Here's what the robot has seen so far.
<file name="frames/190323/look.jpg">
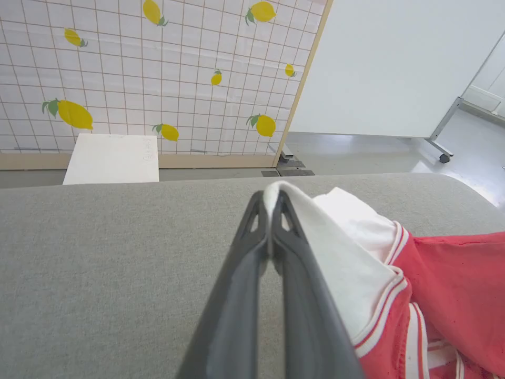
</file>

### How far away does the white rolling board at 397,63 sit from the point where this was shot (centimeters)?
113.2

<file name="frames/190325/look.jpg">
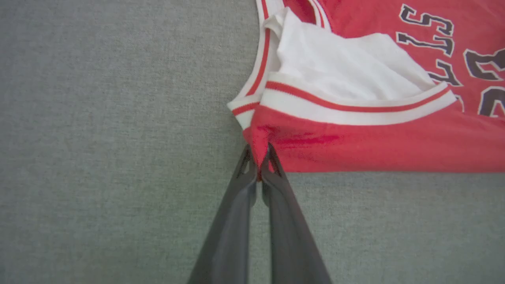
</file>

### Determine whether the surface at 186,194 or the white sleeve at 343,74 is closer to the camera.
surface at 186,194

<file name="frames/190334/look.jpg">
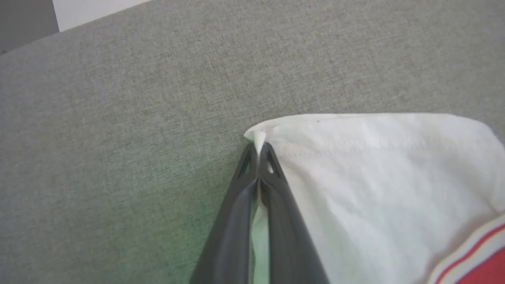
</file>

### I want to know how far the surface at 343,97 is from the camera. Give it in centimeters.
9.8

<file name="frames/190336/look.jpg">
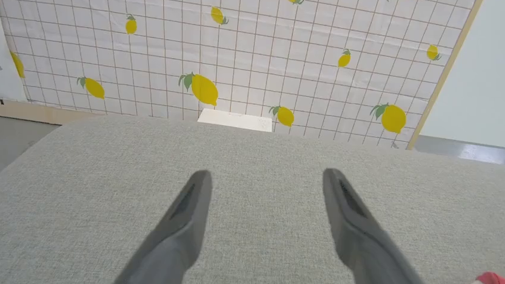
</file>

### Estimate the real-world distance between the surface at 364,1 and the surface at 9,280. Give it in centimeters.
85.6

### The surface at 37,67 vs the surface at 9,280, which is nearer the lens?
surface at 9,280

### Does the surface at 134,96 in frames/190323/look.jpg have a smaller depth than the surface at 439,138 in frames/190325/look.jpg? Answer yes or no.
No

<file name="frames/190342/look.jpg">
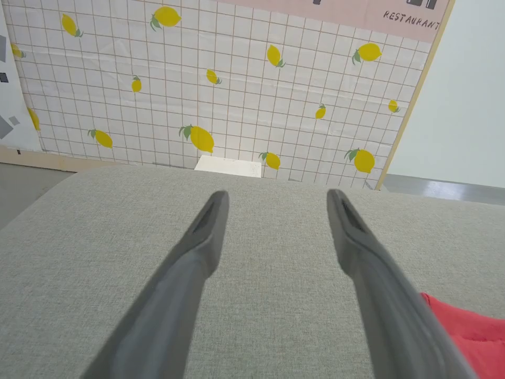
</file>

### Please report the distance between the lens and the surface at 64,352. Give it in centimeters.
18.3

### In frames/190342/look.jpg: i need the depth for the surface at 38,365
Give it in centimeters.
17.4

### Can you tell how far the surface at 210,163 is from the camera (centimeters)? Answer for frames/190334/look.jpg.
9.5

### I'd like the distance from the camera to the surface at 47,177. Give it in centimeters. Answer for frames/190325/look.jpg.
11.2

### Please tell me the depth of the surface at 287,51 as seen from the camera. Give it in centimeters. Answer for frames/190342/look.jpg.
74.4

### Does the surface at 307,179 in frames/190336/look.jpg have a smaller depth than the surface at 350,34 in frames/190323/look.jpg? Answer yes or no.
Yes

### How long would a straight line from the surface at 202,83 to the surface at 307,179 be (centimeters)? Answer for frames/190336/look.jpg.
65.4

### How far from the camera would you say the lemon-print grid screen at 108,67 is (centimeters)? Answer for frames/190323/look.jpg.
67.4

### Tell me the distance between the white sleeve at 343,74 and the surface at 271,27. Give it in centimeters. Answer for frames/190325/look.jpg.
6.7

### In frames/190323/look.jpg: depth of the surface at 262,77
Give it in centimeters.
81.8

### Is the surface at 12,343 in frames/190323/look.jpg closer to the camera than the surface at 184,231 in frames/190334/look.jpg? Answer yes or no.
No

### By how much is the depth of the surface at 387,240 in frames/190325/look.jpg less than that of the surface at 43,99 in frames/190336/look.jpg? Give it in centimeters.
82.2

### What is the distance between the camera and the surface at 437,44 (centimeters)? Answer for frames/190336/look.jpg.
79.3

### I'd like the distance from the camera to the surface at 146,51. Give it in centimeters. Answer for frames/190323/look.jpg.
67.3

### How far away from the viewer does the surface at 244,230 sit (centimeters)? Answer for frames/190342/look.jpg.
30.4

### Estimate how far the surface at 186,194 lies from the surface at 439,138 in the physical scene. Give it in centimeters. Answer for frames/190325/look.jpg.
19.3

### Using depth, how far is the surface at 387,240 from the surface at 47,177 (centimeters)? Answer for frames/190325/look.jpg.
23.3

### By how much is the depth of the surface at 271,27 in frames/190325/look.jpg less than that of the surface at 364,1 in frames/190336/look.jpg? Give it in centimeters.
60.4

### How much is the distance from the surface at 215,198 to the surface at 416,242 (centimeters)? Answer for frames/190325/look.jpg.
15.5

